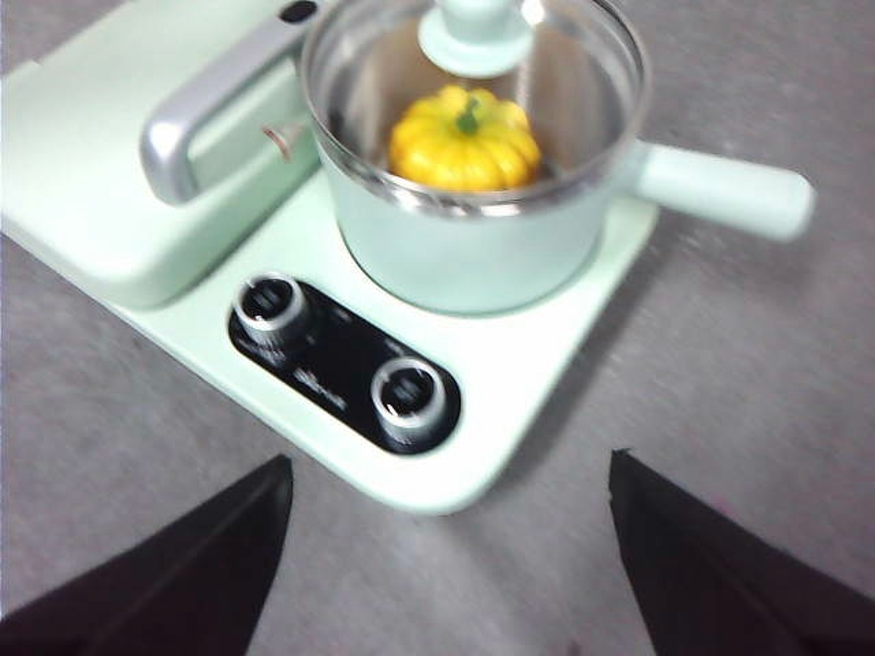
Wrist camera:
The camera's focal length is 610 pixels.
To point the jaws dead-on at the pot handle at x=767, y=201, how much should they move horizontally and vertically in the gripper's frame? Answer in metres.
0.144 m right, 0.023 m up
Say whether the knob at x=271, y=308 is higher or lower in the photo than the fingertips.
higher
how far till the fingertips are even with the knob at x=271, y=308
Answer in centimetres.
18.1 cm
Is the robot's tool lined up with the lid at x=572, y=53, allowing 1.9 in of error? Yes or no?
no
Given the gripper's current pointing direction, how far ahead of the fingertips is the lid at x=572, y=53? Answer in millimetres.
230 mm
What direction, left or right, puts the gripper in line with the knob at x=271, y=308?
left
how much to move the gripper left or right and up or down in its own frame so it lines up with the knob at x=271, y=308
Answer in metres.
0.087 m left, 0.029 m down
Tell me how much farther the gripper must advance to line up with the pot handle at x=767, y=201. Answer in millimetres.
178 mm
